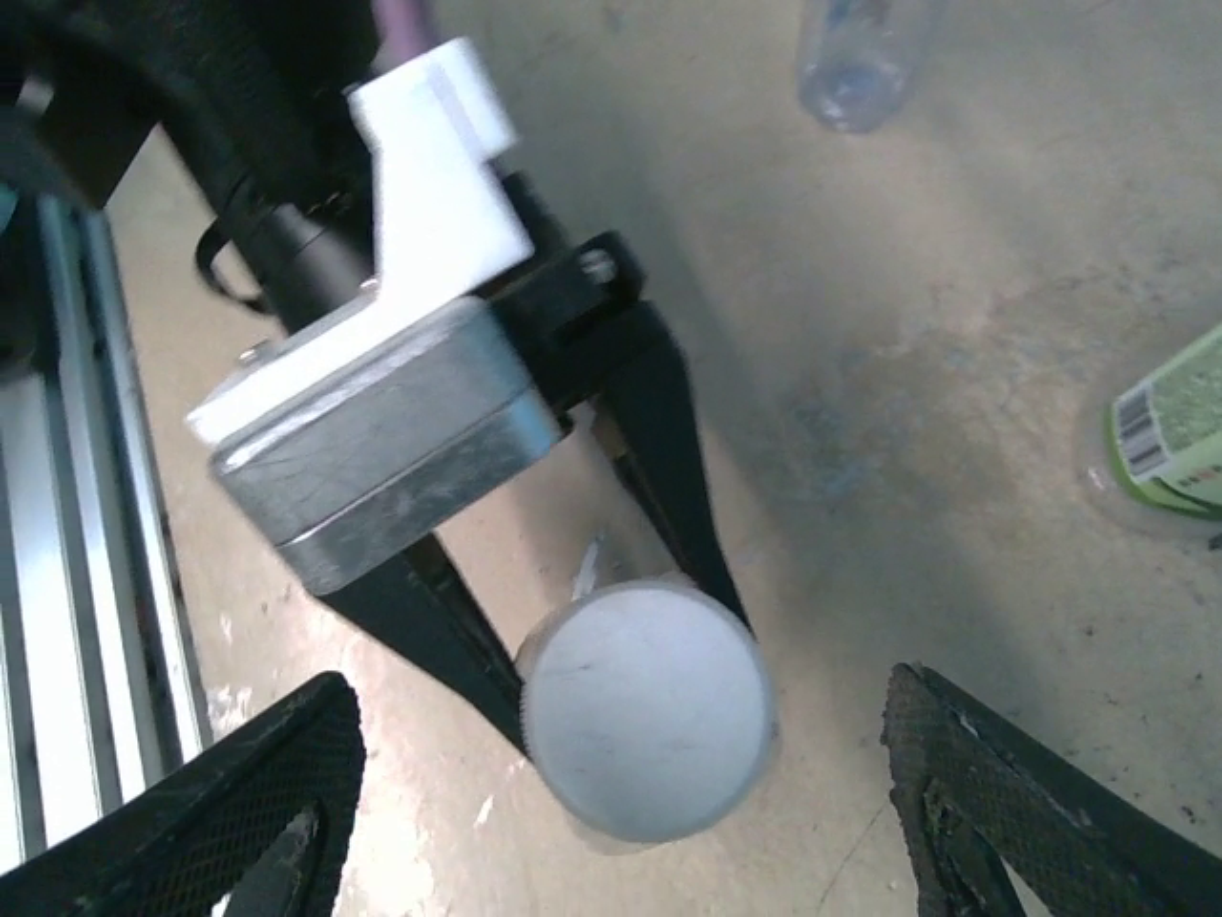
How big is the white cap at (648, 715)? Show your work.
Real size ~ 3.8 cm
Edge pixels: (617, 587), (679, 837)
Size in pixels = sqrt((679 - 617)**2 + (837 - 587)**2) = 258 px
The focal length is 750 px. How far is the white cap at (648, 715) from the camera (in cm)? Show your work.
Distance from the camera = focal length * real size / size in pixels = 750 * 3.8 / 258 = 11.0 cm
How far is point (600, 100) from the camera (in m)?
0.361
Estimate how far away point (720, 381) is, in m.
0.308
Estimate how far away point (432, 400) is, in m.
0.097
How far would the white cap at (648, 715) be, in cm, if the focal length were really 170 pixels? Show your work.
Distance from the camera = focal length * real size / size in pixels = 170 * 3.8 / 258 = 2.5 cm
